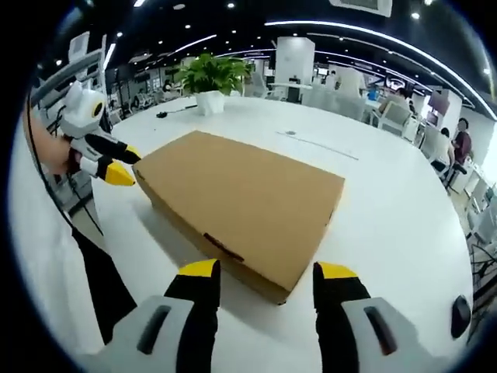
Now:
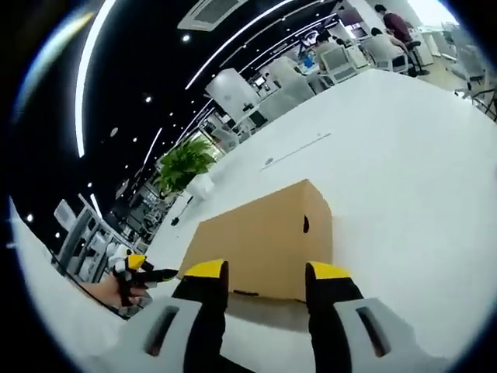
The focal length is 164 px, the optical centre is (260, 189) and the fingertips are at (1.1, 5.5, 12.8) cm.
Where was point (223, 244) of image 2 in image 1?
[214, 168]
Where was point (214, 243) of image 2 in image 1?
[203, 160]
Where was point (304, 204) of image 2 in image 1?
[336, 200]
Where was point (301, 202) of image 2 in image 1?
[335, 196]
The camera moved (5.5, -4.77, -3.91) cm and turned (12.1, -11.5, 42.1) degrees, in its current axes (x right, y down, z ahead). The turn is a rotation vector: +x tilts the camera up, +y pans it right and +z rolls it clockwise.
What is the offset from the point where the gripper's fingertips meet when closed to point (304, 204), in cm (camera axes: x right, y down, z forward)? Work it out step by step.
In image 1: (336, 200)
Lens distortion: small
Without the rotation = (336, 200) rotated by (-12.1, 11.5, -42.1) degrees = (376, 162)
Parallax in x = 376 - 304 = 72 px
Pixels from centre = 376 - 260 = 116 px
Depth = (focal length · move right - pixels from centre · move ahead) / parallax = (164 · 5.5 - 116 · (-3.91)) / 72 = (902 - (-453.56)) / 72 = 1355.56 / 72 = 18.8 cm
Right of the camera ≈ 5.3 cm
Down from the camera ≈ 1.8 cm
From the fingertips = (right, down, depth) - fingertips = (5.3, 1.8, 18.8) - (1.1, 5.5, 12.8) = (4.2, -3.7, 6.0) cm
Would closing now pinch that exact spot? no
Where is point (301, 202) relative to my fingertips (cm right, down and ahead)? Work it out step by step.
In image 1: (335, 196)
Lens distortion: small
Without the rotation = (335, 196) rotated by (-12.1, 11.5, -42.1) degrees = (372, 160)
Parallax in x = 372 - 301 = 71 px
Pixels from centre = 372 - 260 = 112 px
Depth = (focal length · move right - pixels from centre · move ahead) / parallax = (164 · 5.5 - 112 · (-3.91)) / 71 = (902 - (-437.92)) / 71 = 1339.92 / 71 = 18.9 cm
Right of the camera ≈ 4.9 cm
Down from the camera ≈ 1.5 cm
From the fingertips = (right, down, depth) - fingertips = (4.9, 1.5, 18.9) - (1.1, 5.5, 12.8) = (3.8, -4.0, 6.1) cm
Would closing now pinch that exact spot? no
